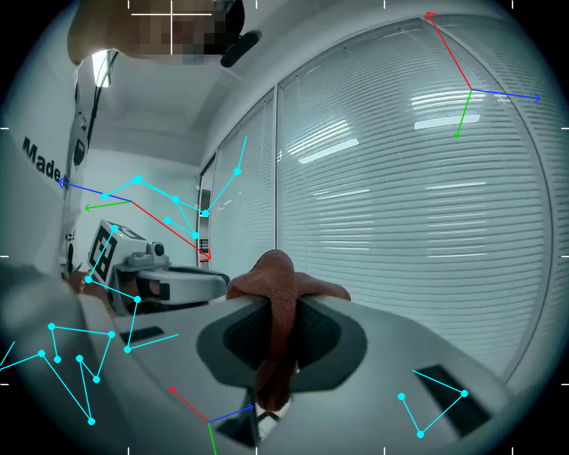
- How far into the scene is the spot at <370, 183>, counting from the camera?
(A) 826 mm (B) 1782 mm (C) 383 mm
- (C)
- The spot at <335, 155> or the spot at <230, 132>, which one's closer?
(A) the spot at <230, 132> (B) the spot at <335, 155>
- (B)
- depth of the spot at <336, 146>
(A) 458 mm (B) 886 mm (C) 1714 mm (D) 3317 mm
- (A)
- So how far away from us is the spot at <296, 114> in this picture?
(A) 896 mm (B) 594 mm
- (B)
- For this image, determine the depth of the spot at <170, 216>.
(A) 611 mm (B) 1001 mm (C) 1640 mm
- (C)
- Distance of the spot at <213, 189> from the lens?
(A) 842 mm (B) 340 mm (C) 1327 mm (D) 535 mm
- (C)
